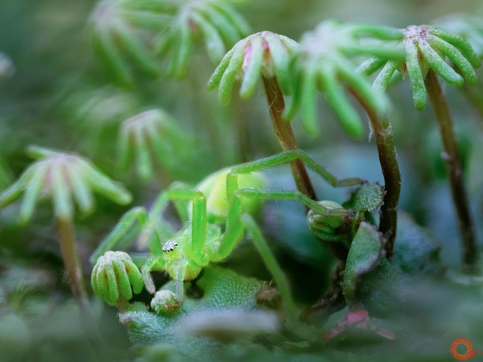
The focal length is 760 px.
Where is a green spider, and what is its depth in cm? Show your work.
Location: (203, 230)
Opposite edges: (91, 276), (359, 178)
Size in the image = sqrt((359 - 91)^2 + (276 - 178)^2) = 285 px
Actual size ≈ 2.1 cm
Distance = focal length * actual size / size in the image = 760 * 2.1 / 285 = 5.6 cm
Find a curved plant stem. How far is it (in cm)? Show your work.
Location: (453, 172)
Opposite edges: (430, 69), (475, 272)
Size in the image = sqrt((475 - 430)^2 + (272 - 69)^2) = 208 px
Actual size ≈ 1.6 cm
Distance = focal length * actual size / size in the image = 760 * 1.6 / 208 = 5.8 cm
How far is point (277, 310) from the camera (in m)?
0.051
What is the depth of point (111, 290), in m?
0.052
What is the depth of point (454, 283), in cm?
5.6
